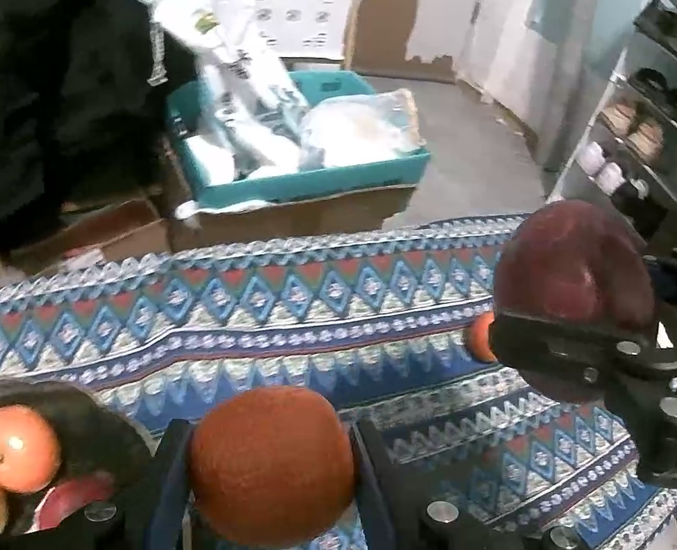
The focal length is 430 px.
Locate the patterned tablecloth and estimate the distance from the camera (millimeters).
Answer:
[201,324], 313 millimeters

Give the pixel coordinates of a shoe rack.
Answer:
(673, 107)

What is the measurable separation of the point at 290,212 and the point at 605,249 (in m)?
0.469

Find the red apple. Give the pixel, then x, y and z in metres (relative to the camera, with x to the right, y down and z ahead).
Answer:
(577, 282), at (0.074, 0.001, 0.116)

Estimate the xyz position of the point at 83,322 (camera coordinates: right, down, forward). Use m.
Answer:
(-0.211, 0.037, 0.309)

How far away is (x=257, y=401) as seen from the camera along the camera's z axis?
0.100 metres

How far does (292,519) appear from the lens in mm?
87

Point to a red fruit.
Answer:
(73, 497)

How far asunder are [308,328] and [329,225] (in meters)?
0.289

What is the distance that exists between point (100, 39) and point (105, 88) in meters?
0.074

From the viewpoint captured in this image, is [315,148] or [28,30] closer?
[28,30]

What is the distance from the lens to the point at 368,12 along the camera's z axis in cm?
145.2

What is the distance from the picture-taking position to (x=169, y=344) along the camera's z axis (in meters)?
0.294

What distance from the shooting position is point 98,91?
0.479 m

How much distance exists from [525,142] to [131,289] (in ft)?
5.519

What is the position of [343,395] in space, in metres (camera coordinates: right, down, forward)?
(0.005, 0.094, 0.326)

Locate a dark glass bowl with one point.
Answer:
(90,420)

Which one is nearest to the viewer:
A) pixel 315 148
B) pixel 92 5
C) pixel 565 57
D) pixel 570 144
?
pixel 92 5

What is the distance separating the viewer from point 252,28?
0.564 meters

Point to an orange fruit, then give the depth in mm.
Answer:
(17,448), 198 mm

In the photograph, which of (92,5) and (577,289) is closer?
(577,289)

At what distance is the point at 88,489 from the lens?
7.55 inches

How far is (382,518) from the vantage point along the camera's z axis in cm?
7.5
